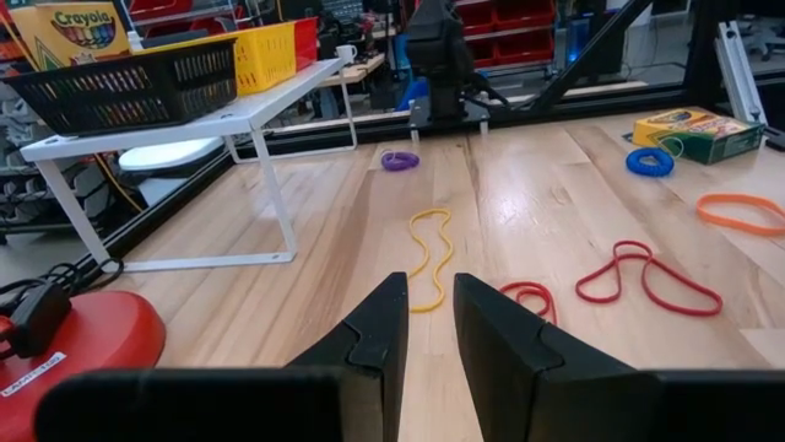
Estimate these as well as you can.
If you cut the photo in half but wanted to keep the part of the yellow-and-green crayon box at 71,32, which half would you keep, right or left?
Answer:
left
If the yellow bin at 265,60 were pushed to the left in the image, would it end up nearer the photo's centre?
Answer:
no
